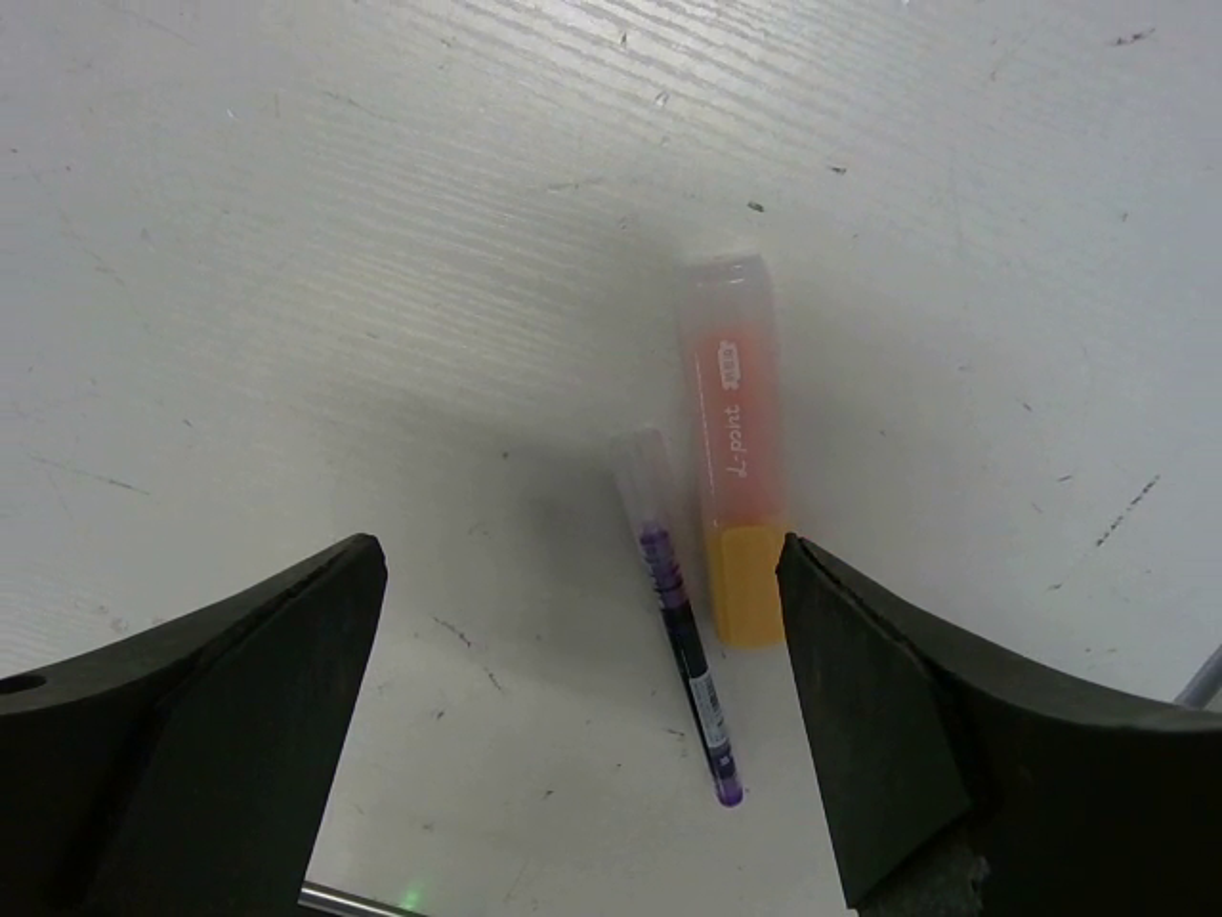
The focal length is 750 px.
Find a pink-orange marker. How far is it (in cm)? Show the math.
Position in the image: (736, 480)
Opposite edges: (722, 258), (750, 647)
Size in the image = √((750 − 722)² + (647 − 258)²) = 390 px
Physical size ≈ 11.3 cm
Depth = focal length × physical size ÷ size in the image = 750 × 11.3 ÷ 390 = 21.7 cm
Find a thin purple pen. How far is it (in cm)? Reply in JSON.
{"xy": [686, 619], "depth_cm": 23.4}
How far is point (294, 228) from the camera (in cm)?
20.0
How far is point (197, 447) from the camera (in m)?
0.228
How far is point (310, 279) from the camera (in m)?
0.205
